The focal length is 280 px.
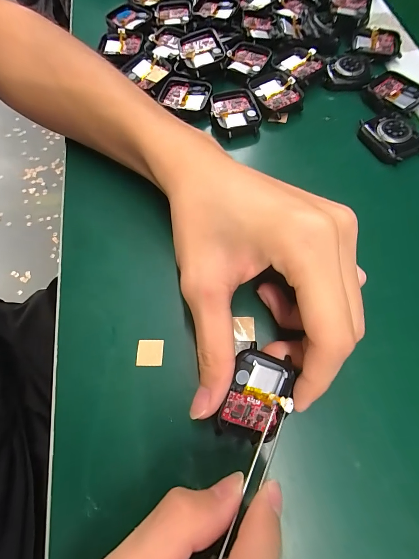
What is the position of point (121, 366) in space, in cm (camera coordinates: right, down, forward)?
(-5.3, 5.2, 17.1)

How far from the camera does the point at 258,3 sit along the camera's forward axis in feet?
0.99

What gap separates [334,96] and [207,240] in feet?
0.70

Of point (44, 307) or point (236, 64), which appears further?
point (44, 307)

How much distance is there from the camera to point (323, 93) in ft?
0.83

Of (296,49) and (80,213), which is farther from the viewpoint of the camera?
(296,49)

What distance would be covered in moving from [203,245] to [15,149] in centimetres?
158.0

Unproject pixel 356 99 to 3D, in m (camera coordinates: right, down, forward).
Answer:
(0.129, -0.157, 0.249)

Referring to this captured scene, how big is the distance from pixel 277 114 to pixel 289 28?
11.0cm

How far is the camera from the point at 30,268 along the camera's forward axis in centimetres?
103.3

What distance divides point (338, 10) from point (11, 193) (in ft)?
4.34

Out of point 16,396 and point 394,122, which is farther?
point 16,396

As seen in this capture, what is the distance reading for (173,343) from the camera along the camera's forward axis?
0.17 m

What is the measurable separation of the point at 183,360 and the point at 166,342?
0.050 feet

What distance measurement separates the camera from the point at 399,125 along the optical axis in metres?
0.22

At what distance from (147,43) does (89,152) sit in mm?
139

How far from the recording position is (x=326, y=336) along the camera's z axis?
0.12m

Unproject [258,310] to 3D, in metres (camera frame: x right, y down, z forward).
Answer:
(0.031, 0.019, 0.178)

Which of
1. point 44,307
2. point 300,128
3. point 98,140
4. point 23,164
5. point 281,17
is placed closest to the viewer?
point 98,140

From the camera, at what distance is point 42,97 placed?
0.689ft

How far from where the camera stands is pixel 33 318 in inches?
13.64

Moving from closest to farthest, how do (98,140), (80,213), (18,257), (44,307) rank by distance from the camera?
(98,140) < (80,213) < (44,307) < (18,257)

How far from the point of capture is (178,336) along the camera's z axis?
17.4 centimetres
